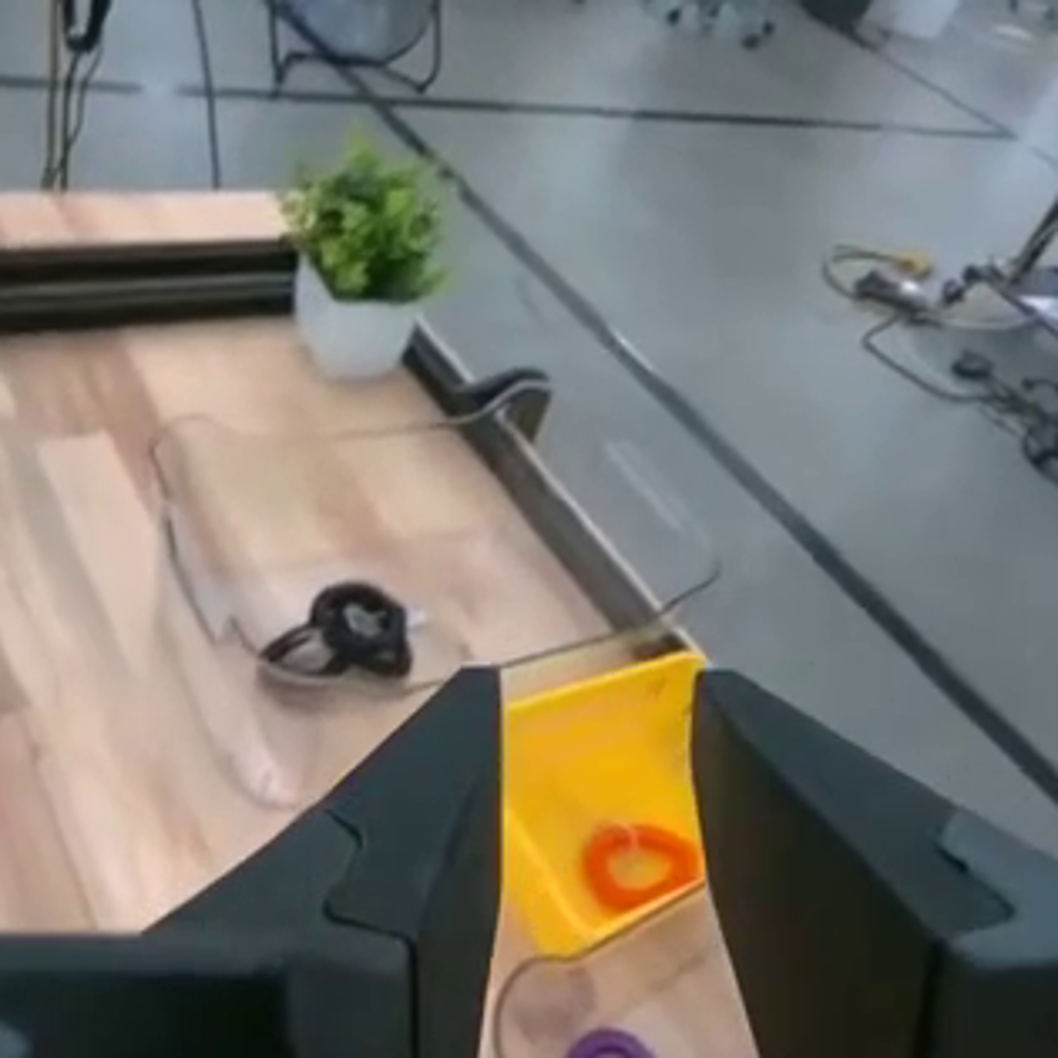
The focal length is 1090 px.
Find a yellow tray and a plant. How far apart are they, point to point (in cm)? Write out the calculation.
Yellow tray: pixel (599, 737), depth ≈ 55.5 cm
Plant: pixel (367, 216), depth ≈ 66.6 cm
Offset across the image ≈ 32.3 cm
Depth offset = 66.6 - 55.5 = 11.1 cm
Distance = √(offset across the image² + depth offset²) = √(32.3² + 11.1²) = 34.2 cm
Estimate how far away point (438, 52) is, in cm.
404.0
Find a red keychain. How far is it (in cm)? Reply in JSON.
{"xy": [643, 838], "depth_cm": 52.7}
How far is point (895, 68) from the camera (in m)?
5.463
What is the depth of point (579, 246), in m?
3.134
